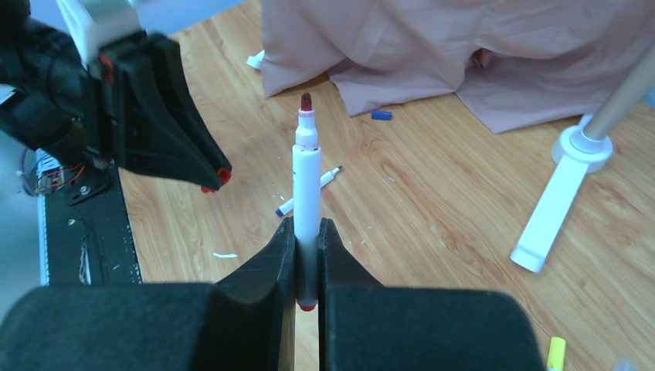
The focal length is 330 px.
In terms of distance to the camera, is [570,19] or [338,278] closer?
[338,278]

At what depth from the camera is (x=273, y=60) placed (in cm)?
52.2

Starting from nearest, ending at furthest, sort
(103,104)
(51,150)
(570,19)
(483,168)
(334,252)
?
(334,252) → (103,104) → (570,19) → (483,168) → (51,150)

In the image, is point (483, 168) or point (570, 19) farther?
point (483, 168)

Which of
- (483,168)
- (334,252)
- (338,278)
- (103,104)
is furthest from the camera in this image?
(483,168)

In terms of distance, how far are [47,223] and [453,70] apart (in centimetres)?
63.5

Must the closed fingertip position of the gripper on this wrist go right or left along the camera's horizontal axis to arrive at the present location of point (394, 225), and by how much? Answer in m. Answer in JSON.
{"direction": "right", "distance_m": 0.094}

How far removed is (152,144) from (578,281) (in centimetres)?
43.9

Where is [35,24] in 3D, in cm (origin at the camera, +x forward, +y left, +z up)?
(24.3, 21.2, 11.7)

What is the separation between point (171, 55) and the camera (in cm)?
25.4

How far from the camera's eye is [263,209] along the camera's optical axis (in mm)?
457

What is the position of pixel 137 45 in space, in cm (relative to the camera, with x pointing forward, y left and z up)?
(23.7, 13.5, 9.9)

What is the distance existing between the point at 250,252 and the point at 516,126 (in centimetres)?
39.6

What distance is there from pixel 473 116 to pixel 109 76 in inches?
17.68

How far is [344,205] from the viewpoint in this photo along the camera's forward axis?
1.451 ft

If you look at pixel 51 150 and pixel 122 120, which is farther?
pixel 51 150

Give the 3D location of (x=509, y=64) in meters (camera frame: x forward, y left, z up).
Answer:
(0.507, -0.285, 0.183)

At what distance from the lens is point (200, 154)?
275 millimetres

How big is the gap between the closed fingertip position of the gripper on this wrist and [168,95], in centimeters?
19.1

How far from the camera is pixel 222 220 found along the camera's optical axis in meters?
0.459

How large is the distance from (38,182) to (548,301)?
752 mm

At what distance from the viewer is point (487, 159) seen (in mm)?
444

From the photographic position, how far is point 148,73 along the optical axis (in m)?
0.232

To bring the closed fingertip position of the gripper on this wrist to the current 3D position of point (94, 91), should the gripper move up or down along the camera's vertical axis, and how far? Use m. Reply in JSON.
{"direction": "up", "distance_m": 0.083}

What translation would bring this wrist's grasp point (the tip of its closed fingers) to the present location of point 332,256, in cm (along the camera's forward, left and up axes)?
(-5.3, -0.8, -0.2)

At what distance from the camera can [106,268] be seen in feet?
1.464

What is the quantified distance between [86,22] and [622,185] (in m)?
0.553
